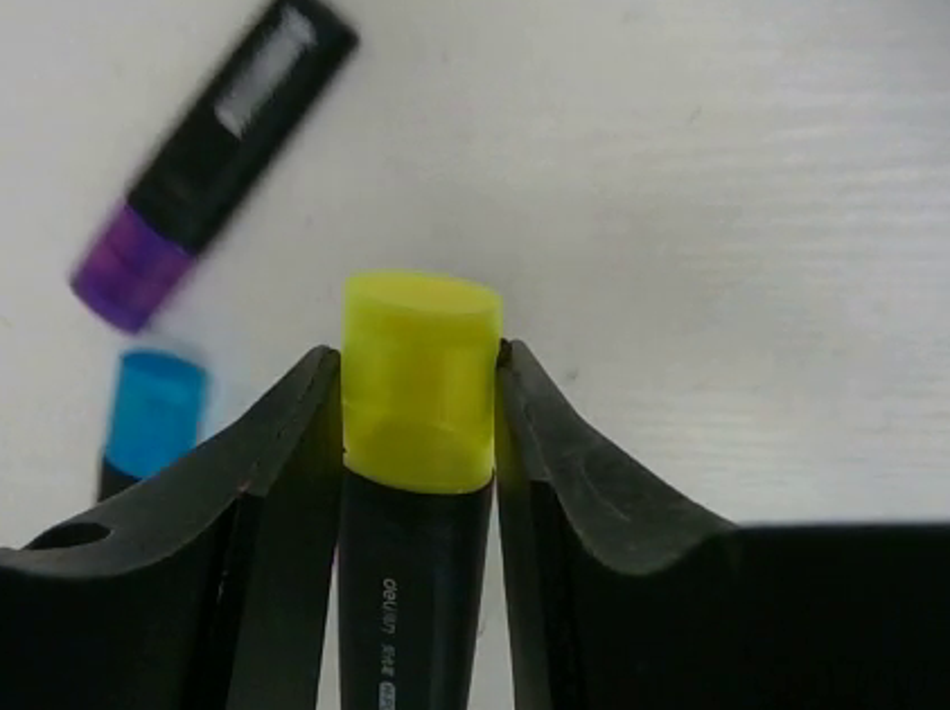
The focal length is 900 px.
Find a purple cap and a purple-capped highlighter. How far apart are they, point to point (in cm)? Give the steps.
Purple cap: at (129, 269), depth ≈ 24.4 cm
Purple-capped highlighter: at (280, 66), depth ≈ 22.3 cm
Offset in the image plane ≈ 6.9 cm
Depth offset = 24.4 - 22.3 = 2.1 cm
Total distance = √(offset in the image plane² + depth offset²) = √(6.9² + 2.1²) = 7.2 cm
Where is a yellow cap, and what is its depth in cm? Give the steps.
Location: (420, 332)
Edge pixels: (415, 490), (424, 273)
Apparent size = √((424 - 415)² + (490 - 273)²) = 217 px
Real size ≈ 3.5 cm
Distance = focal length · real size / apparent size = 900 · 3.5 / 217 = 14.5 cm
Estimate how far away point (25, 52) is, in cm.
25.5
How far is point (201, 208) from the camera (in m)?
0.235
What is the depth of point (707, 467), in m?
0.232
